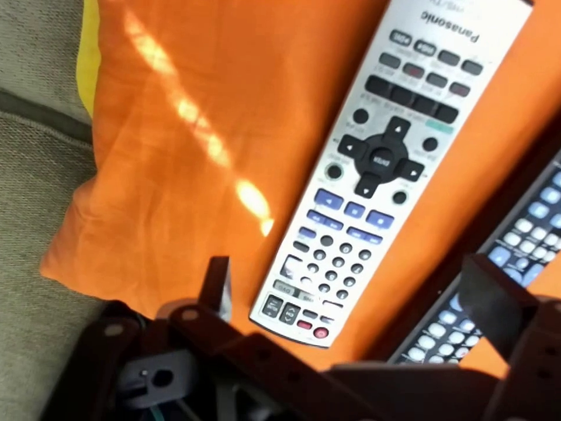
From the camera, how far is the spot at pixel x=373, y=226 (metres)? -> 0.215 m
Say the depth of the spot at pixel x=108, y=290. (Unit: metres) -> 0.296 m
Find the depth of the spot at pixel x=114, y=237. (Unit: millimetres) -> 263 mm
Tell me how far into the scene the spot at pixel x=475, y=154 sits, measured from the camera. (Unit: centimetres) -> 21.5 cm
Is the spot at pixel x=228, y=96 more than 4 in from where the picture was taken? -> yes
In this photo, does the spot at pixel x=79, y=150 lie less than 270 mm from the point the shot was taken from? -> no
